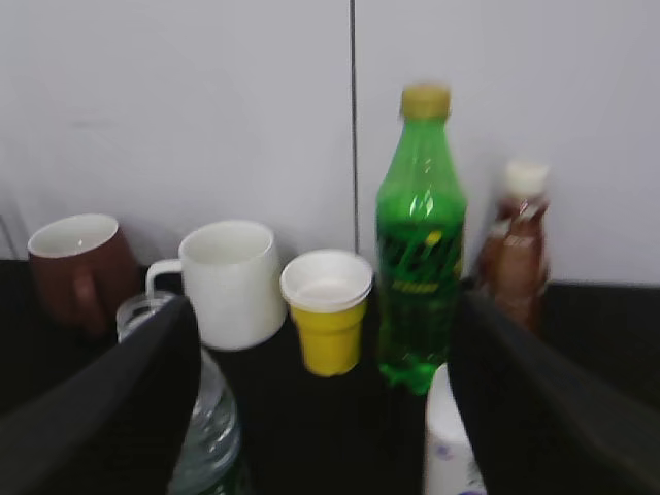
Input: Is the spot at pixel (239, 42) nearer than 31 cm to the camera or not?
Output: Nope.
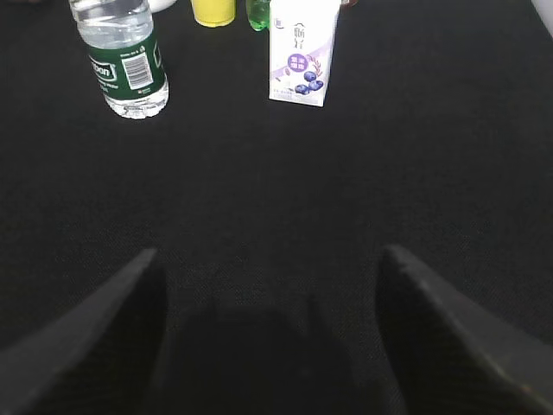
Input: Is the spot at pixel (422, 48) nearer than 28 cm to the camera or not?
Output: Nope.
